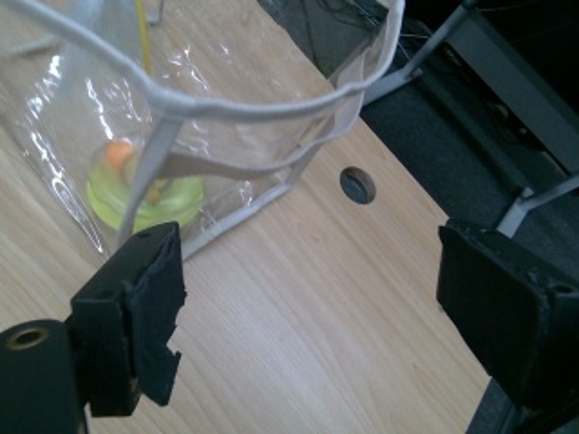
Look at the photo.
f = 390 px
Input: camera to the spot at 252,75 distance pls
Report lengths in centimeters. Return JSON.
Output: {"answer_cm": 45.8}
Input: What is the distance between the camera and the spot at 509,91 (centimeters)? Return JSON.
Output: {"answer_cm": 151.9}
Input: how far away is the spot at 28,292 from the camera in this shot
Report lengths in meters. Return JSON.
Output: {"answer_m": 0.277}
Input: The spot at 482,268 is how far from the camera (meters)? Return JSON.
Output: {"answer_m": 0.080}
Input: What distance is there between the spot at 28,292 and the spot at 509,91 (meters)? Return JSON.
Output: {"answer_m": 1.700}
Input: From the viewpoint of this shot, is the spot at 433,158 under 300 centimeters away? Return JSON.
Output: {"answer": true}
